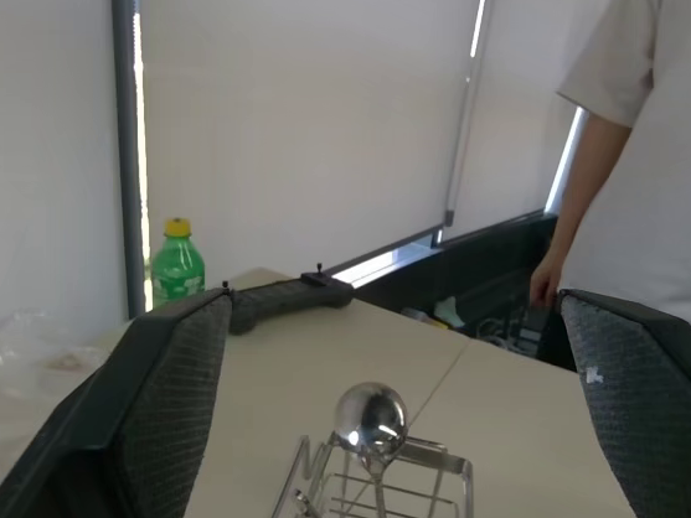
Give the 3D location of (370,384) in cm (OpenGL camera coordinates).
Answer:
(1.6, -7.8, -30.5)

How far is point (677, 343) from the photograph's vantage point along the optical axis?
7.0 centimetres

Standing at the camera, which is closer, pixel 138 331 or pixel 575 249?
pixel 138 331

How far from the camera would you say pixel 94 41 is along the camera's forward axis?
0.77m

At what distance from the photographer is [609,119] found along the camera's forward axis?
811 millimetres

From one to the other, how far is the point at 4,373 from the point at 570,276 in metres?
0.83

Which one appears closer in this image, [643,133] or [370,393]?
[370,393]

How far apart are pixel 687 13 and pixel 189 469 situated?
2.874 feet

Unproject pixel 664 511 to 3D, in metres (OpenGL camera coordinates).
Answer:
(0.046, -0.037, -0.070)

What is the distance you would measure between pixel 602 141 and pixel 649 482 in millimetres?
876

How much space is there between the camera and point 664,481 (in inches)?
2.74

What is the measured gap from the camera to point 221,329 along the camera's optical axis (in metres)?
0.10

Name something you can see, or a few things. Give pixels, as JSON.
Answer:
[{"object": "wire basket", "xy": [450, 462]}]

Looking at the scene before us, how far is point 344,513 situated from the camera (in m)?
0.35

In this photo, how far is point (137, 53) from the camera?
0.83 metres

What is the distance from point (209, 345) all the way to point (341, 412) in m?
0.22

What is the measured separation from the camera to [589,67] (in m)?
0.81

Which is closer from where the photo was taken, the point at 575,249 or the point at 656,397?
the point at 656,397
